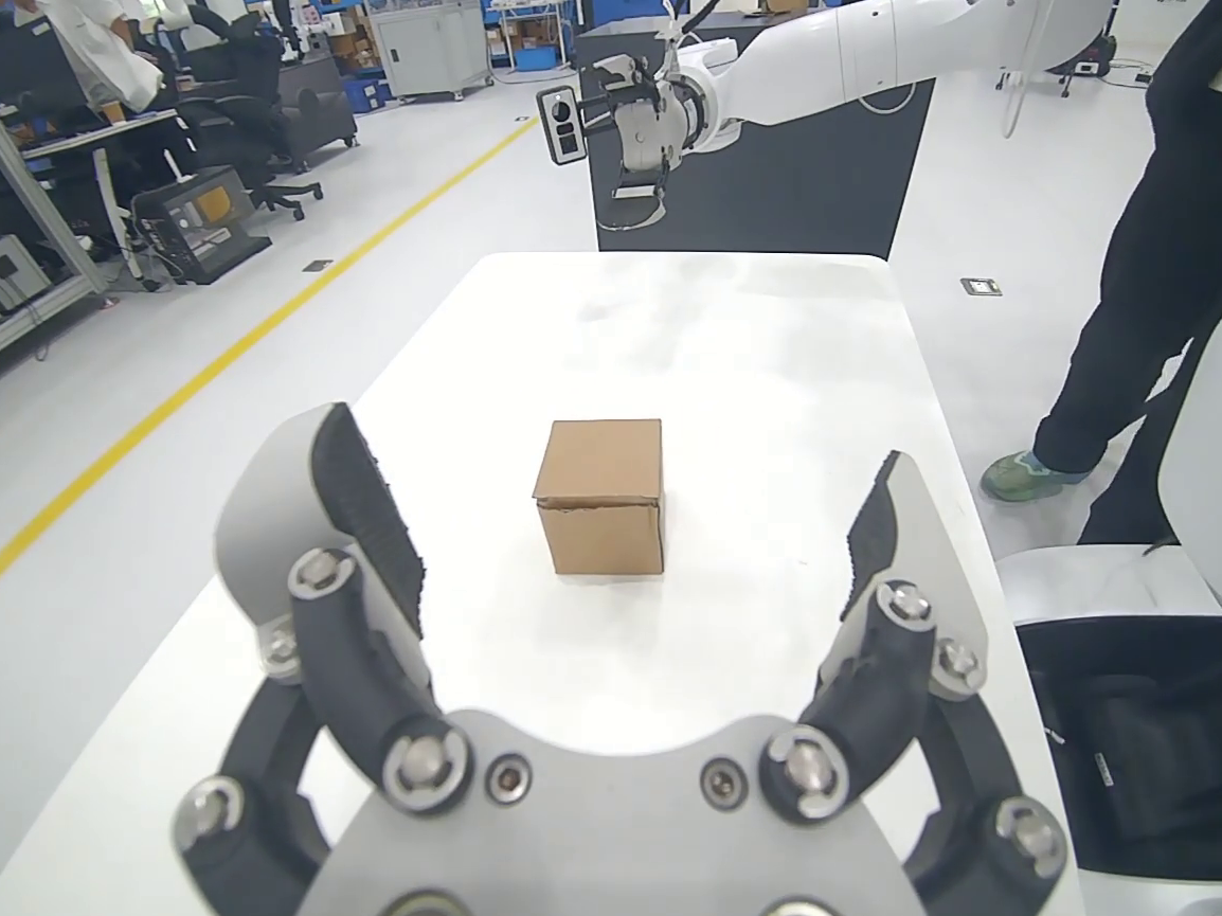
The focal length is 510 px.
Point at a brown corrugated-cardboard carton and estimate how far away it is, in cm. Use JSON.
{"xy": [601, 481], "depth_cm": 33.4}
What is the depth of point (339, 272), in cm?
234.9
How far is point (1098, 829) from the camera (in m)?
0.542
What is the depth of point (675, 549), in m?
0.393
